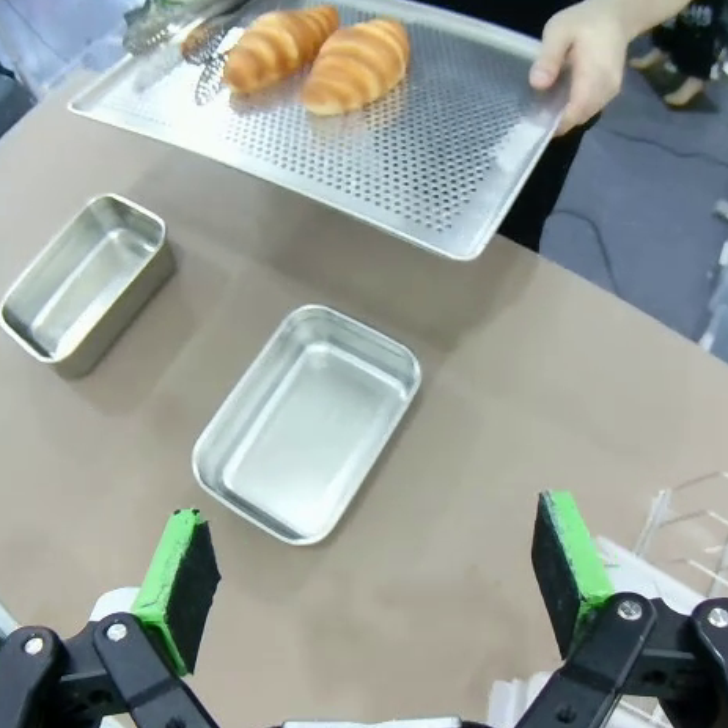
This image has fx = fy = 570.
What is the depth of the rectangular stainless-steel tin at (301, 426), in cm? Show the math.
Real span ≈ 19.2 cm
Opposite edges: (246, 516), (364, 325)
Span in pixels = √((364 - 246)² + (516 - 325)²) = 225 px
Depth = focal length × real span / span in pixels = 570 × 19.2 / 225 = 48.6 cm
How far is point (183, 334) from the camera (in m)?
0.548
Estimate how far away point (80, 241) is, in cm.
57.4
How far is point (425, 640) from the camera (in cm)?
43.1
